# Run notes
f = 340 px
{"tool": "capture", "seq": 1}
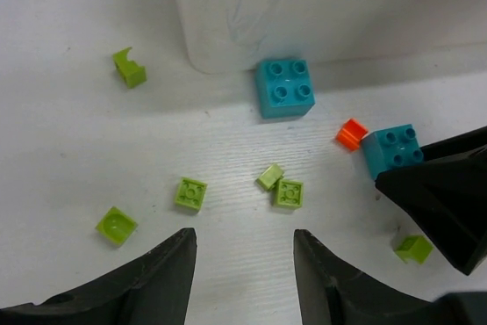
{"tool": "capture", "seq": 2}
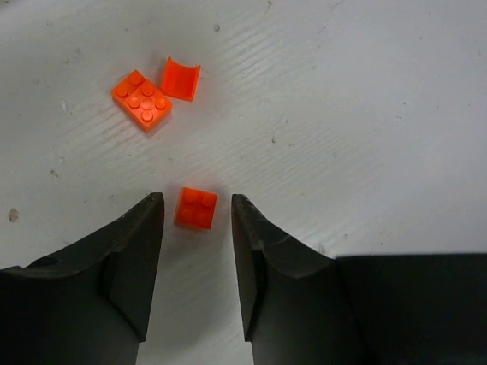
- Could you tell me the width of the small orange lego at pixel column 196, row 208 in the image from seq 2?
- 16 mm
